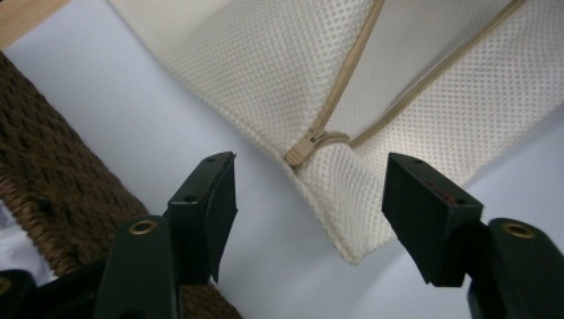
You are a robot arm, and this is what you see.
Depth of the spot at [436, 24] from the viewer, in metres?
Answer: approx. 0.246 metres
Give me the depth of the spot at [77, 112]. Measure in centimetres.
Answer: approx. 25.5 centimetres
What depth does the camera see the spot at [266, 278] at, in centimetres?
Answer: approx. 20.2 centimetres
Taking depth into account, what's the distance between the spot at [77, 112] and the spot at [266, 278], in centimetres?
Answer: approx. 21.9 centimetres
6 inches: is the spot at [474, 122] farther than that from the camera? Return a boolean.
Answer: true
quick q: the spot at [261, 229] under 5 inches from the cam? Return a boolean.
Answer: false
